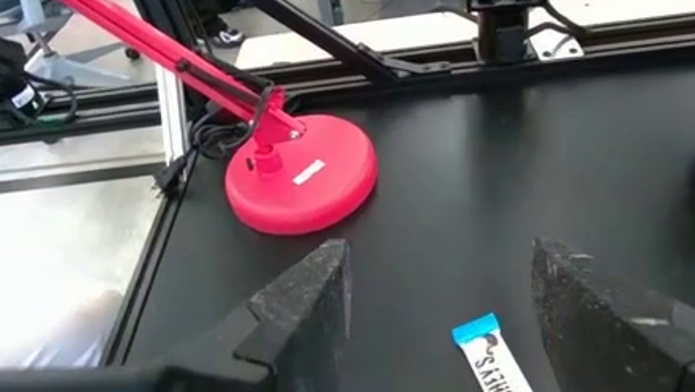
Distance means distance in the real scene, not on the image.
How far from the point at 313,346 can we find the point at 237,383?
0.091 feet

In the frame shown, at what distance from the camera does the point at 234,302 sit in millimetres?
431

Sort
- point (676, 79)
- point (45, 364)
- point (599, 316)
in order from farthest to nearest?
1. point (676, 79)
2. point (45, 364)
3. point (599, 316)

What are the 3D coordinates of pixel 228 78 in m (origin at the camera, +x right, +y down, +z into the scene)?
(-0.098, -0.098, 0.434)

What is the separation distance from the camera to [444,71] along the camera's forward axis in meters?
0.57

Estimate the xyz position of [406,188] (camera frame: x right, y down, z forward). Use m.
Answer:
(0.057, -0.007, 0.484)

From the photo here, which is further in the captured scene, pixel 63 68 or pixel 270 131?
pixel 63 68

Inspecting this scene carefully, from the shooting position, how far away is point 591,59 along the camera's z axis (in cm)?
55.3

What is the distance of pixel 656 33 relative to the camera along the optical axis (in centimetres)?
57.2

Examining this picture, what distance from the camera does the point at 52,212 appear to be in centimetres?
55.7

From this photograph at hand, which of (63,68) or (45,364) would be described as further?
(63,68)

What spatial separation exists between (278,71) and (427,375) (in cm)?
42.1

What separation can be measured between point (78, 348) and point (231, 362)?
16.99 inches

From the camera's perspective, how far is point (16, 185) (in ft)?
1.98

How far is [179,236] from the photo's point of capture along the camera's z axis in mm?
496

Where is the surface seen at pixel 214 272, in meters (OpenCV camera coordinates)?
(-0.114, 0.066, 0.457)

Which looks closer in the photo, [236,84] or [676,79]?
[236,84]

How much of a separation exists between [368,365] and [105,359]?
0.677ft

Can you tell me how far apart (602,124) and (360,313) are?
0.31 meters

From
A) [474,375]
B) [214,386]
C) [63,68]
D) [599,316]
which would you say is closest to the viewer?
[214,386]

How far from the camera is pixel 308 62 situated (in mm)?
645

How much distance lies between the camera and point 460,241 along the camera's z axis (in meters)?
0.43

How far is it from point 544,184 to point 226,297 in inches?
11.63
